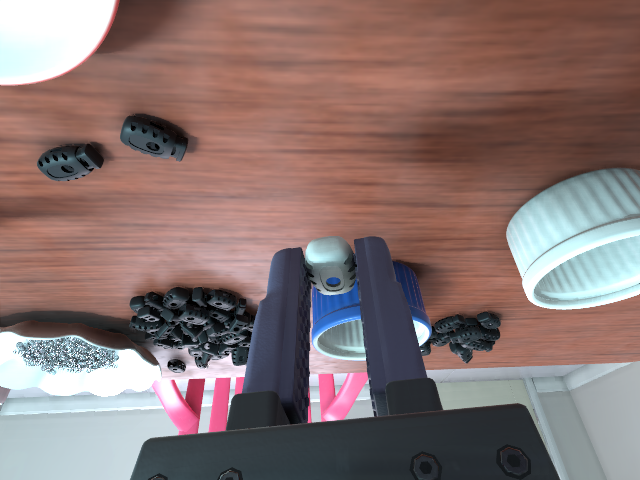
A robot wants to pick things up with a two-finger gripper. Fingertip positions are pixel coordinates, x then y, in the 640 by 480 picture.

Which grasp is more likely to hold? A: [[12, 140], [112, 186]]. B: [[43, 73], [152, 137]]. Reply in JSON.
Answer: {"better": "A", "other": "misses"}

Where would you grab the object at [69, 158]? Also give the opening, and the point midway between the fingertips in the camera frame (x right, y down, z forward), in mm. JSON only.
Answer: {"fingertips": [[47, 126], [96, 185]], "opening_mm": 38, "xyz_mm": [-121, -40, 184]}

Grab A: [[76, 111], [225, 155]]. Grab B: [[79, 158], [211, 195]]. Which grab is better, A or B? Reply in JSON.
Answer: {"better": "A", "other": "misses"}

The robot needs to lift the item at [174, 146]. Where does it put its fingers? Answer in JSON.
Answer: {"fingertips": [[152, 161], [161, 100]]}

